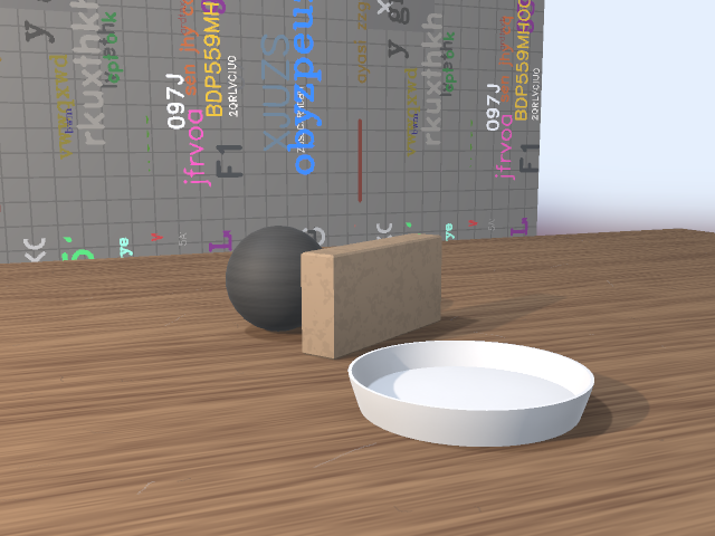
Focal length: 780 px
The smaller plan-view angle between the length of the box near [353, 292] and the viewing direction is 36 degrees.
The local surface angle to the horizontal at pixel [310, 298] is 90 degrees.
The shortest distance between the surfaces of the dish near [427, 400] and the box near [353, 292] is 28 mm.
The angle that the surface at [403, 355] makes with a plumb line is 17 degrees.
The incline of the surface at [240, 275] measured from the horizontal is 78 degrees.
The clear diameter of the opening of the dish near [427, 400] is 68 mm.
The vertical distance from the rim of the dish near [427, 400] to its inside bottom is 8 mm.
